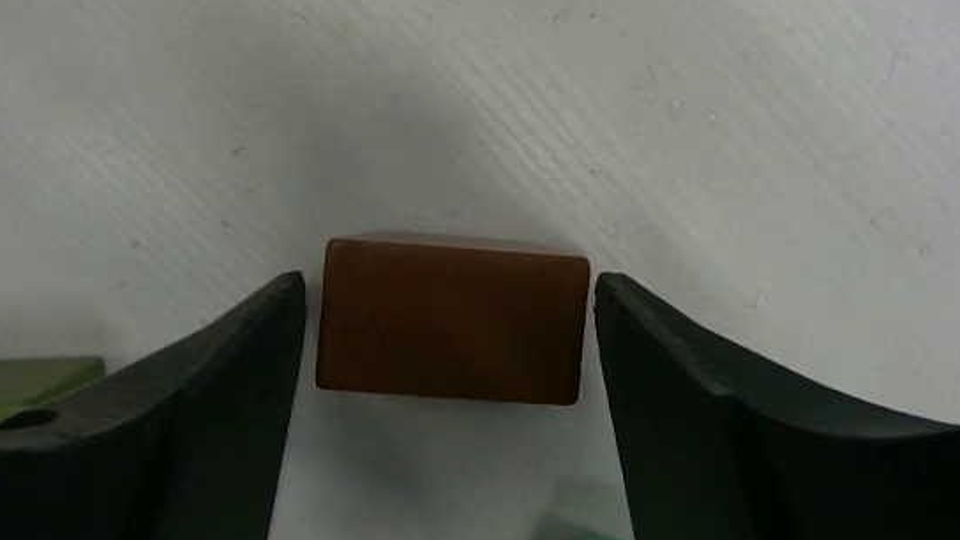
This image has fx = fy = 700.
What's the end-to-end length of the brown block near [450, 323]? 5 centimeters
What would you say the width of the brown block near [450, 323] is? 3 centimeters
Distance of the brown block near [450, 323] from the lens? 13 centimeters
